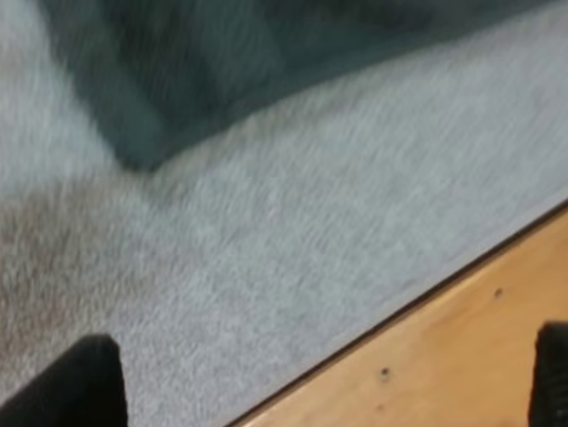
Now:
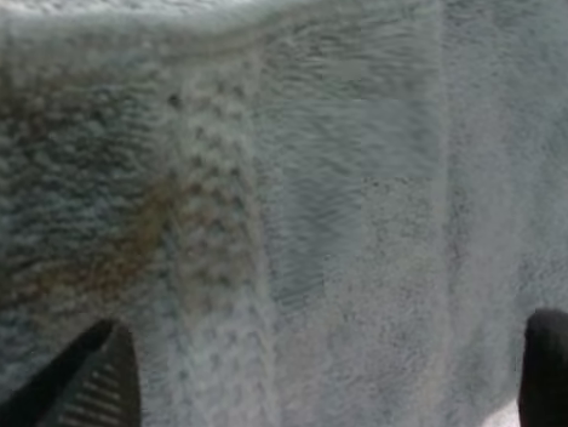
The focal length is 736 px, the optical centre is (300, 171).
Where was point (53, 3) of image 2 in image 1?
out of view
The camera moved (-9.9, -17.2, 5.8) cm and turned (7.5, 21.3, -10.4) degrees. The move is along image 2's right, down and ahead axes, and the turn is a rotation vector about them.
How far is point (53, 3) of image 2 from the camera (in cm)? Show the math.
Match in image 1: out of view, so can't triangulate
Depth ≈ 12.2 cm
